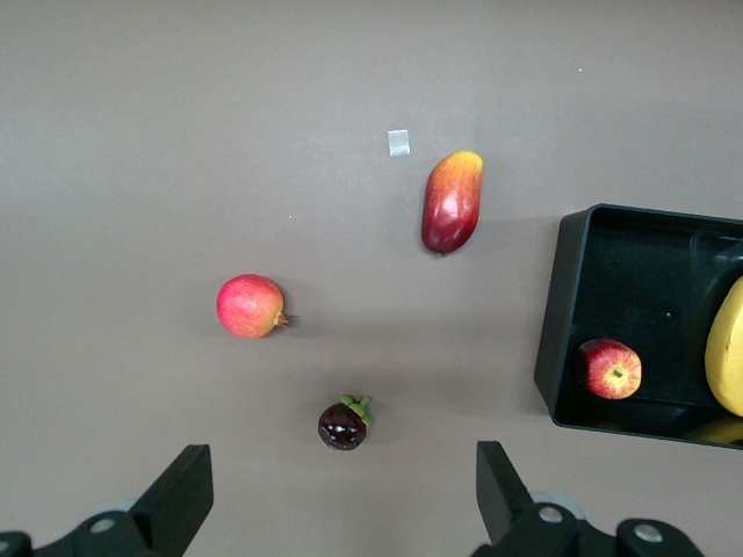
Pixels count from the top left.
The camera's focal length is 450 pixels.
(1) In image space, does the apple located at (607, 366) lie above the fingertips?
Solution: yes
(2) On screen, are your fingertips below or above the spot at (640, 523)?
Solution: above
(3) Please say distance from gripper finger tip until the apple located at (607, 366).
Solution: ~0.443m
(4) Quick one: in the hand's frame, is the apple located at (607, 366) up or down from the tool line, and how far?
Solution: down by 0.062m
